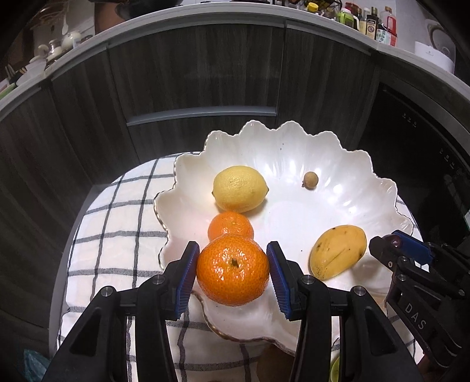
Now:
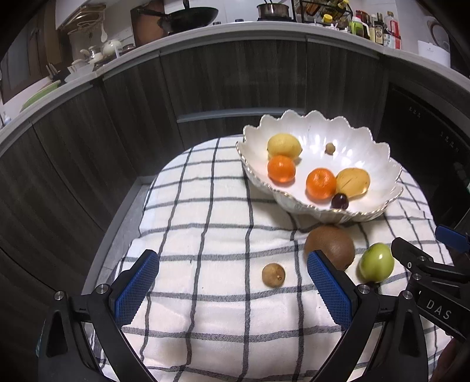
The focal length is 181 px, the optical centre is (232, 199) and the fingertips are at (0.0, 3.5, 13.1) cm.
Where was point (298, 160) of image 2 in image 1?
[261, 205]
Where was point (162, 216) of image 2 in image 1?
[84, 290]
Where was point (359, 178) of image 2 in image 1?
[353, 250]
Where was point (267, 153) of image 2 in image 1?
[213, 199]
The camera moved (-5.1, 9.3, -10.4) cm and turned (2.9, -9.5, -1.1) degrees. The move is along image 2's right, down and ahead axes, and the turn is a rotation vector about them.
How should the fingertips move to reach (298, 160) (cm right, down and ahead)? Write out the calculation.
In image 1: (261, 205)
Lens distortion: small
With the camera's turn undone = (261, 205) rotated by (-2.9, 9.5, 1.1) degrees = (293, 216)
Disparity in y = 216 − 160 = 56 px
Pixels from centre = 216 − 199 = 17 px
Depth = (focal length × move down − pixels from centre × move ahead) / disparity = (181 × 9.3 − 17 × (-10.4)) / 56 = (1683.3 − (-176.8)) / 56 = 1860.1 / 56 = 33.2 cm
Right of the camera ≈ 12.8 cm
Down from the camera ≈ -7.6 cm
From the fingertips = (right, down, depth) − fingertips = (12.8, -7.6, 33.2) − (0.0, 3.5, 13.1) = (12.8, -11.1, 20.1) cm
Is that point where the fingertips would close? no
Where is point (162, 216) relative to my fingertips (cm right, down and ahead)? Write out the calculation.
In image 1: (84, 290)
Lens distortion: too large to triangulate
Estimated depth ≈ 27.7 cm
Right of the camera ≈ -11.4 cm
Down from the camera ≈ 2.7 cm
From the fingertips = (right, down, depth) − fingertips = (-11.4, 2.7, 27.7) − (0.0, 3.5, 13.1) = (-11.4, -0.8, 14.6) cm
Is that point where the fingertips would close? no
